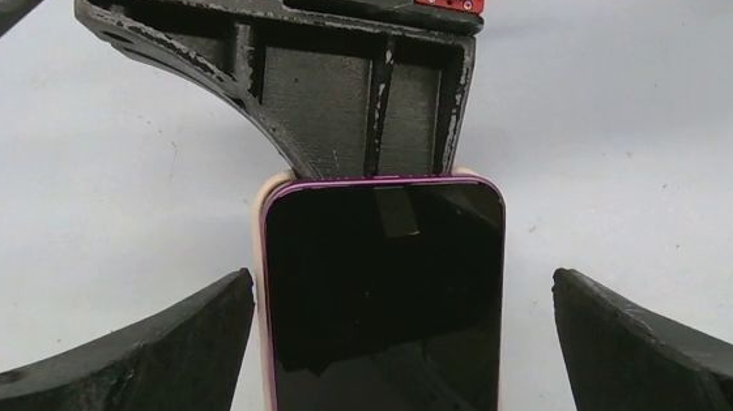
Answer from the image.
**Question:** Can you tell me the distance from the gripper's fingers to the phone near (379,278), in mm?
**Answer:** 7 millimetres

